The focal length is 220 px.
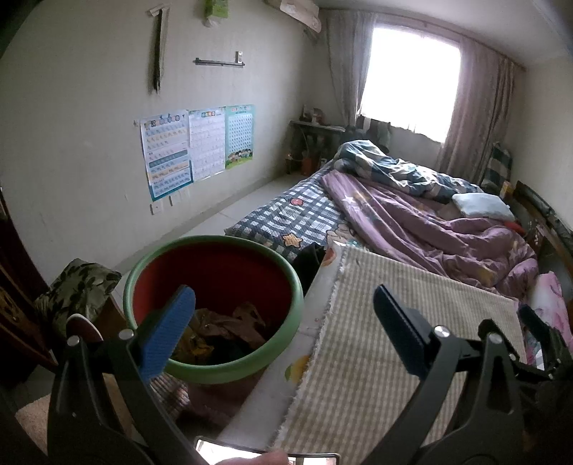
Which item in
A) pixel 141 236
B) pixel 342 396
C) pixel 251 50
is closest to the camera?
pixel 342 396

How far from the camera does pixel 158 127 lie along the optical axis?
3.771 feet

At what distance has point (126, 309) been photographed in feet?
0.66

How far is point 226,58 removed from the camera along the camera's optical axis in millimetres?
1334

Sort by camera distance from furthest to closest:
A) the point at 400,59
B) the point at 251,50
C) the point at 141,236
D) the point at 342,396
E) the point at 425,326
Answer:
the point at 400,59, the point at 251,50, the point at 141,236, the point at 342,396, the point at 425,326

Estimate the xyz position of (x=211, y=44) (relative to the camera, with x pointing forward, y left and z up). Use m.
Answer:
(1.145, 0.546, 1.330)

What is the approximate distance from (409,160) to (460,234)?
5.903ft

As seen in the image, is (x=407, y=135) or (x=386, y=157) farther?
(x=407, y=135)

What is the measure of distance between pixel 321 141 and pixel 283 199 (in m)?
1.79

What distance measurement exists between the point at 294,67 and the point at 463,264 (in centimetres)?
256.5

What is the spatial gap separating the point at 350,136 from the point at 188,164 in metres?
1.84

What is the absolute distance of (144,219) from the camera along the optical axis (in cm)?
130.2

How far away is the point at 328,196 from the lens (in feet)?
4.55

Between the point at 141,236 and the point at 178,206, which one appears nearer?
the point at 141,236

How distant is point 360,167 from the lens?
1575 millimetres

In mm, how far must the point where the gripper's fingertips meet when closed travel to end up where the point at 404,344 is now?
79

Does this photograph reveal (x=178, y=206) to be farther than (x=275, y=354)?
Yes

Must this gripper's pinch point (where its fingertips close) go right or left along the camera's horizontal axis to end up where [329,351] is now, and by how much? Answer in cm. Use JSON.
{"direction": "right", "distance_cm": 5.9}

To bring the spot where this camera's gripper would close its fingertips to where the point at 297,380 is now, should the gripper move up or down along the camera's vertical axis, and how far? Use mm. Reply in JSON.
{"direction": "down", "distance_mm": 157}

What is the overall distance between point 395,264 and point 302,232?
63.5cm

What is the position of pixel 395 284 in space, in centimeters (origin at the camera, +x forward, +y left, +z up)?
(37.1, -20.8, -11.3)

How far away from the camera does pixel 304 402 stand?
196 millimetres

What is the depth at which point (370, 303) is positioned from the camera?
33.2cm

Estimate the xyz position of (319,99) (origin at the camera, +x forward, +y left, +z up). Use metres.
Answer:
(2.595, -0.455, 1.677)

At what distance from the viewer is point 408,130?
2.25 meters

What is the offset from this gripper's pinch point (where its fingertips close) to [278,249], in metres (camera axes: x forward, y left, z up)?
(0.804, 0.029, -0.070)

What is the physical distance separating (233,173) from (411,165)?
5.431ft
